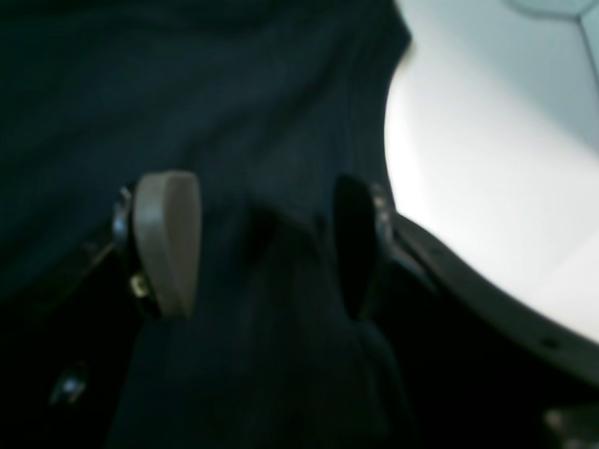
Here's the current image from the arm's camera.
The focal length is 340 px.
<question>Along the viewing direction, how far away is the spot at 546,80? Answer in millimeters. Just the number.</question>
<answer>221</answer>
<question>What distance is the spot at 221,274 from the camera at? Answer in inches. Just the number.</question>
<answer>6.1</answer>
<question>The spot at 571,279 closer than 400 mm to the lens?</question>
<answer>Yes</answer>
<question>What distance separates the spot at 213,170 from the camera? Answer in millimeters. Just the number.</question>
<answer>164</answer>
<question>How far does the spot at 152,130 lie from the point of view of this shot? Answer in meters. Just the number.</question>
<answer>0.160</answer>
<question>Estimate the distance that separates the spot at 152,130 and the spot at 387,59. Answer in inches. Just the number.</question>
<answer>5.3</answer>
